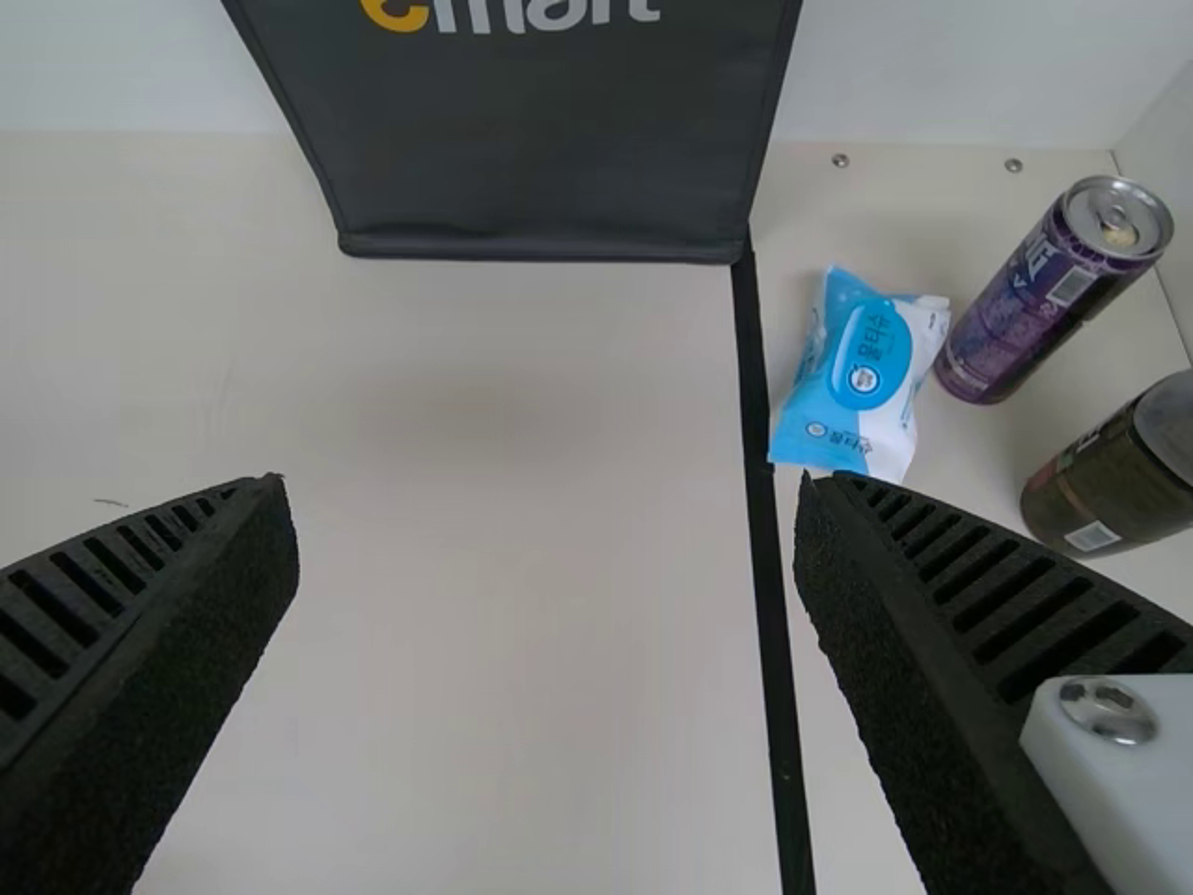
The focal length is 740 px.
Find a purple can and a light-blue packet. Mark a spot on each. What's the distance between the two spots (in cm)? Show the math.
Purple can: at (1044, 301), depth ≈ 40.8 cm
Light-blue packet: at (865, 377), depth ≈ 44.4 cm
Offset across the image ≈ 9.7 cm
Depth offset = 44.4 − 40.8 = 3.6 cm
Total distance = √(offset across the image² + depth offset²) = √(9.7² + 3.6²) = 10.3 cm
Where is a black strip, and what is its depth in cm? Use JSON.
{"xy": [768, 560], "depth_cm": 45.2}
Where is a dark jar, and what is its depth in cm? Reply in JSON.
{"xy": [1117, 474], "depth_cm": 37.9}
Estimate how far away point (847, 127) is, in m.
0.599
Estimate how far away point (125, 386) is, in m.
0.497
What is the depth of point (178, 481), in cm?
46.8
